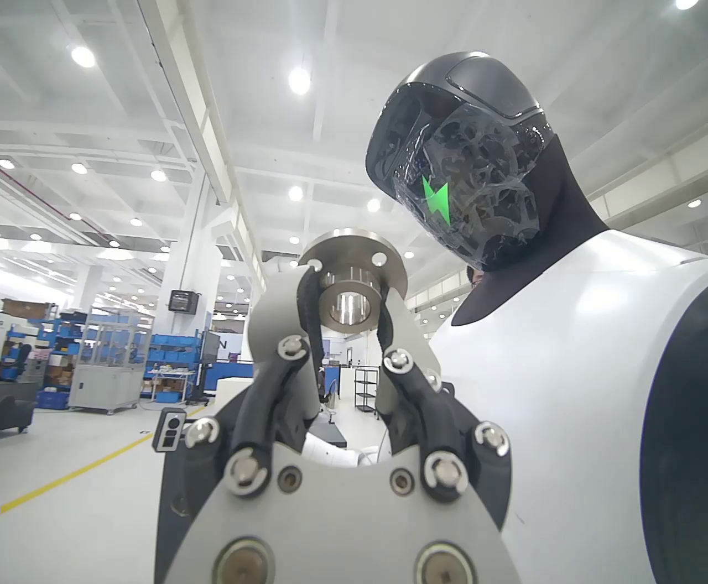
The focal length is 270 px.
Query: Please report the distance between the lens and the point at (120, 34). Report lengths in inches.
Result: approx. 110.9 inches
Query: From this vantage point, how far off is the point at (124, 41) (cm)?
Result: approx. 289.5 centimeters
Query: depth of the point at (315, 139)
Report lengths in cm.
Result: approx. 441.9 centimeters
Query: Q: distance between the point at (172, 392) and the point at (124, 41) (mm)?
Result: approx. 5861 millimeters
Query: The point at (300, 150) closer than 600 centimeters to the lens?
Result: yep
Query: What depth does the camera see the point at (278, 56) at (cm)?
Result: approx. 338.6 centimeters
